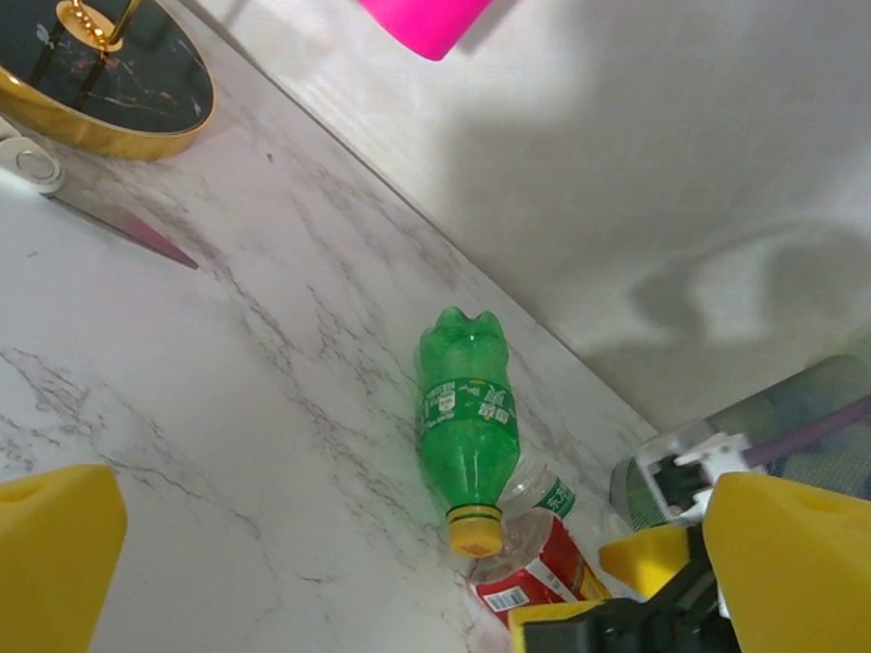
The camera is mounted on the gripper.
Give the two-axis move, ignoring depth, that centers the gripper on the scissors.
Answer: 18.5 cm left, 0.9 cm up
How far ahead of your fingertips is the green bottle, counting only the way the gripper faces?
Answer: 20.8 cm
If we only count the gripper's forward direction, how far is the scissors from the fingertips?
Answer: 19.2 cm
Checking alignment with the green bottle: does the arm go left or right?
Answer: right
